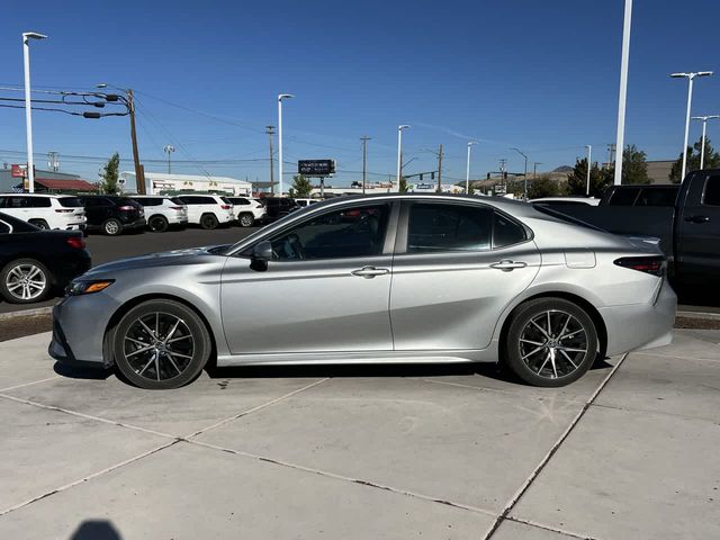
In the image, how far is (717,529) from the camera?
2.89 meters

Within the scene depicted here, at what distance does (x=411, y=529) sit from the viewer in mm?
2881

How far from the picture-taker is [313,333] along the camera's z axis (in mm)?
4691

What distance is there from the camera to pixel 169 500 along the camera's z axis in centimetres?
316

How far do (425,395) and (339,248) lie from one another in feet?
4.32

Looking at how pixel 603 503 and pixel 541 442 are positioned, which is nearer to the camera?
pixel 603 503

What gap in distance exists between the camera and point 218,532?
9.43ft

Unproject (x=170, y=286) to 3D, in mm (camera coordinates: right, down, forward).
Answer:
(-1440, 124, 4699)

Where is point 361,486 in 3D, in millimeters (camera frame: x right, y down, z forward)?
(9, 1154, 3297)

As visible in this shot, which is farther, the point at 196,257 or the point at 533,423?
the point at 196,257

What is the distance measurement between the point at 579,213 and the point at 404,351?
17.3 feet

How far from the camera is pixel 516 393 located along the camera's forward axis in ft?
15.7

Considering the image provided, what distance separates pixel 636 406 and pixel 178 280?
3.53 metres

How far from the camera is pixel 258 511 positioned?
3.05 m

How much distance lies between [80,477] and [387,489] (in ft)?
5.55

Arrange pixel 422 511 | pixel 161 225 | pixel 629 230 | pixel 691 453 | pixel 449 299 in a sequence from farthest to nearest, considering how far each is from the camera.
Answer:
pixel 161 225 > pixel 629 230 > pixel 449 299 > pixel 691 453 > pixel 422 511

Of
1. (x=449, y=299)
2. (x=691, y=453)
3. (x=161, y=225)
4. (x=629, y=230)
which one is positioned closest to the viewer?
(x=691, y=453)

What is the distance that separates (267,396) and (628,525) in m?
2.69

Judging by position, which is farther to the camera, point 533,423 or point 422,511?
point 533,423

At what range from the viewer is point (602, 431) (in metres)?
4.04

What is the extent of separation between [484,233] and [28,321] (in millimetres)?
6013

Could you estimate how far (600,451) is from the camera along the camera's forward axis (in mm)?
3727

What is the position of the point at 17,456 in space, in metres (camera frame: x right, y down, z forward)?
(-2.04, 1.11, 3.68)
